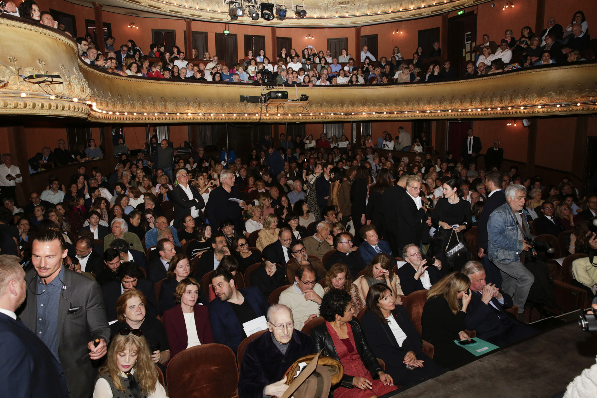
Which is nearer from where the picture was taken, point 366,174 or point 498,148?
point 366,174

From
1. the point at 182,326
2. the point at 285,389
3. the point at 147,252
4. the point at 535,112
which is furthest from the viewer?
the point at 535,112

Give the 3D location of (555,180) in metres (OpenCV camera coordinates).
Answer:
(7.30, -0.52, 11.07)

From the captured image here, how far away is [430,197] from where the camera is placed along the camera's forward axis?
7566mm

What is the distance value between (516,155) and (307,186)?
27.0 feet

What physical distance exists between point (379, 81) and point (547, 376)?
458 inches

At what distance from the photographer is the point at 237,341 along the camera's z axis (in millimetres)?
3477

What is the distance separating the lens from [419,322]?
388 cm

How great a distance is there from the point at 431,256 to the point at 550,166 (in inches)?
346

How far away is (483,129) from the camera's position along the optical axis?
13.8 m

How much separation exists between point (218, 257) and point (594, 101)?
8.92 m

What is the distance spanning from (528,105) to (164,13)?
1162 cm

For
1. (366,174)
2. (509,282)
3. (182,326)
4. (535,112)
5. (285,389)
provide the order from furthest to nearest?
1. (535,112)
2. (366,174)
3. (509,282)
4. (182,326)
5. (285,389)

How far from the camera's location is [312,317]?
3.76 metres

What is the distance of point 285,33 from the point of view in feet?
54.0

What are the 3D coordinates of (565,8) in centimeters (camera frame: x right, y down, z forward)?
(729, -521, 1063)

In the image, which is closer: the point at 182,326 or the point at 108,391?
the point at 108,391

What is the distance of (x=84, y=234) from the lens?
5023 millimetres

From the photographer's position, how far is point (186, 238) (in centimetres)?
581

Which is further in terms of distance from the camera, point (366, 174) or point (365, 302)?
point (366, 174)

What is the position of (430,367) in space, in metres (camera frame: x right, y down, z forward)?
(1.11, 1.41, 3.28)

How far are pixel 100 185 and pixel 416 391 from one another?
27.7 ft

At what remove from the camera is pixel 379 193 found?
5.83m
